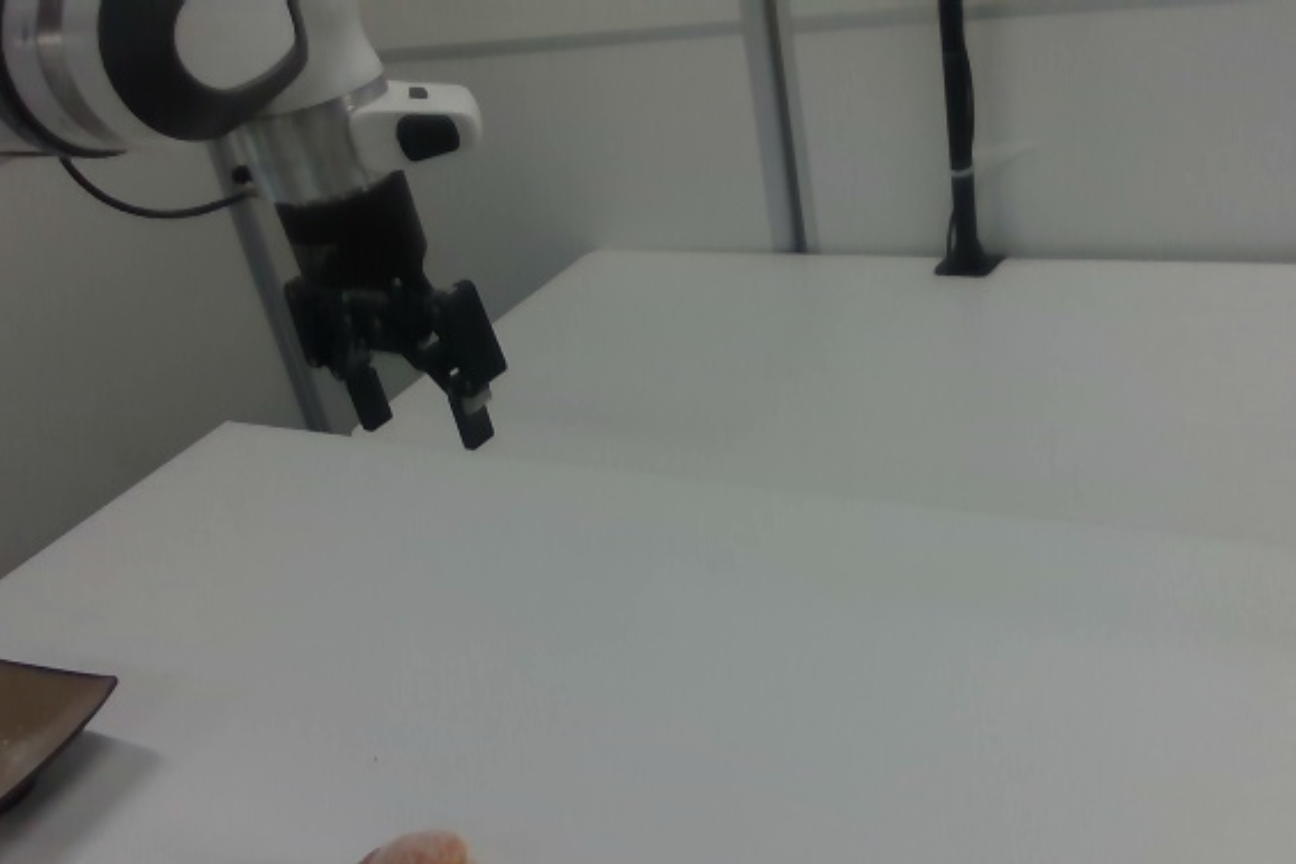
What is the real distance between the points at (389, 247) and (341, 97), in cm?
8.6
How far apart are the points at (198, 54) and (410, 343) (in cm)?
21.2
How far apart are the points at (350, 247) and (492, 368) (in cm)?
10.5
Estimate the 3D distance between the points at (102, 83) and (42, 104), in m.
0.050
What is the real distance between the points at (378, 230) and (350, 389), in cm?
13.7
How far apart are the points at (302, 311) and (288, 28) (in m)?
0.214
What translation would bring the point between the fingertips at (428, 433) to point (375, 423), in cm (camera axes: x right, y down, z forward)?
-3.8, -0.8, 2.0
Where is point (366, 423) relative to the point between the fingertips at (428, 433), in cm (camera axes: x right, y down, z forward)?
-4.2, -0.7, 1.4
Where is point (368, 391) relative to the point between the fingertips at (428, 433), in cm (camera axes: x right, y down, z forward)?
-4.0, -2.7, 1.1
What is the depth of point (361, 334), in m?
0.843
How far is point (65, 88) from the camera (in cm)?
65.1
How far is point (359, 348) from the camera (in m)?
0.864
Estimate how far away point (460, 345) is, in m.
0.794
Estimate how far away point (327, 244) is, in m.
0.775
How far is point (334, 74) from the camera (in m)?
0.730
